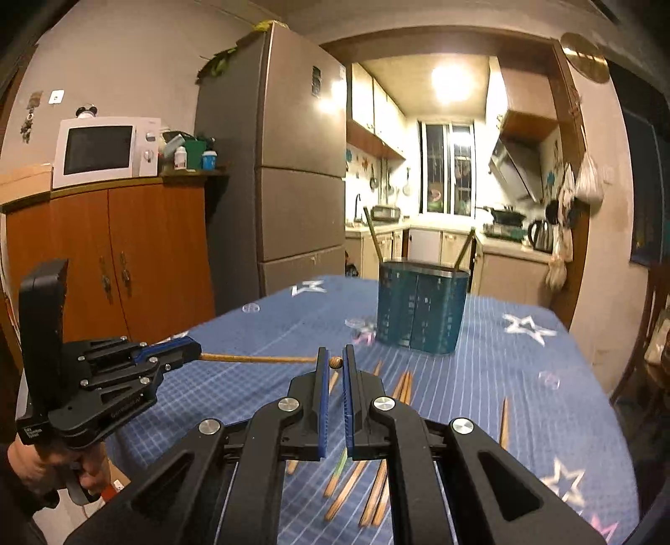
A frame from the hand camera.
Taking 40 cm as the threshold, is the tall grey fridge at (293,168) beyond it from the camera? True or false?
True.
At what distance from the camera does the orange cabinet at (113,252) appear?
About 61.1 cm.
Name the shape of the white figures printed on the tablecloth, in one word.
Star
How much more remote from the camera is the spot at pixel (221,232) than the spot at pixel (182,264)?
By about 16.4 cm.
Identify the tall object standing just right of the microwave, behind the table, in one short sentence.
It is a grey refrigerator.
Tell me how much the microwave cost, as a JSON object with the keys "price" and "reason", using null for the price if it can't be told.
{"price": null, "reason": "The photo does not show what the microwave cost."}
